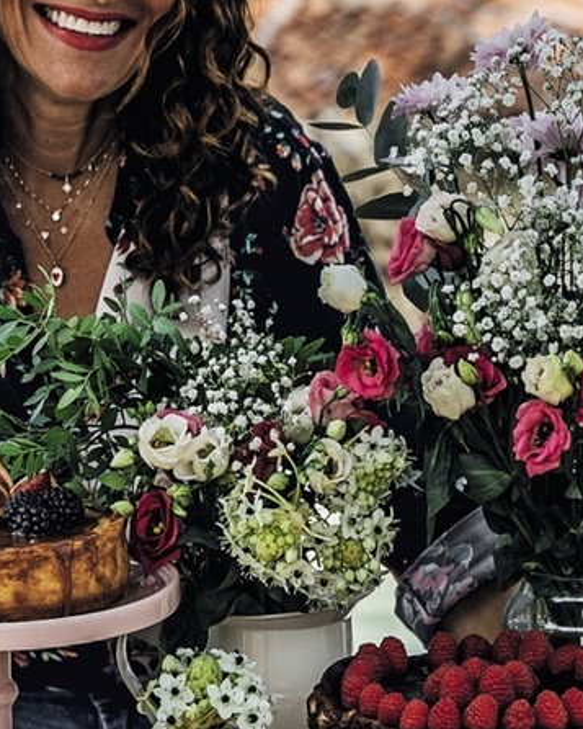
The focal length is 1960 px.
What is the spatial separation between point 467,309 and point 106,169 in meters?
0.96

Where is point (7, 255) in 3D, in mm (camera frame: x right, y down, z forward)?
(-374, -142, 2633)

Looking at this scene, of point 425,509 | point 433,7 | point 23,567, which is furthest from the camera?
point 433,7

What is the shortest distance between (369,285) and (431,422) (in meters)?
0.26

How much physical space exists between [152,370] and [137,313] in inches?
2.4

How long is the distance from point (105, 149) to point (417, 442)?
0.78 m

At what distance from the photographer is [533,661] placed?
1825 mm

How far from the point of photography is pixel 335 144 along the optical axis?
1059 cm

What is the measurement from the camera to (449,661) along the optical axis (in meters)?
1.85

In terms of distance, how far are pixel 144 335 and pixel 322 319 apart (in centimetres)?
72

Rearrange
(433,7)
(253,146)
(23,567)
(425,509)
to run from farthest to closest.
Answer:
(433,7) > (253,146) > (425,509) > (23,567)

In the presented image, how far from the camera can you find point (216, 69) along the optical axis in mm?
2674

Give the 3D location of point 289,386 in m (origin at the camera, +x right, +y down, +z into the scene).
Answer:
(0.00, 0.02, 2.01)

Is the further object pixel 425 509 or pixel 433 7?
pixel 433 7

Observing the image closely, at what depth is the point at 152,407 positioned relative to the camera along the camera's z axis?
2014mm

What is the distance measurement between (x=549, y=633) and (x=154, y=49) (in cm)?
105

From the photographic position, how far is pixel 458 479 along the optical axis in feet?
6.48

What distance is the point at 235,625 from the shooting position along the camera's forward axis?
2.04 m

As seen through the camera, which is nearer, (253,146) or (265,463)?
(265,463)

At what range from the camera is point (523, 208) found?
1.89 m

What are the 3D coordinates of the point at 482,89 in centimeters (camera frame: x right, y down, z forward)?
(19, -27, 194)

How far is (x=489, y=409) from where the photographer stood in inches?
76.1
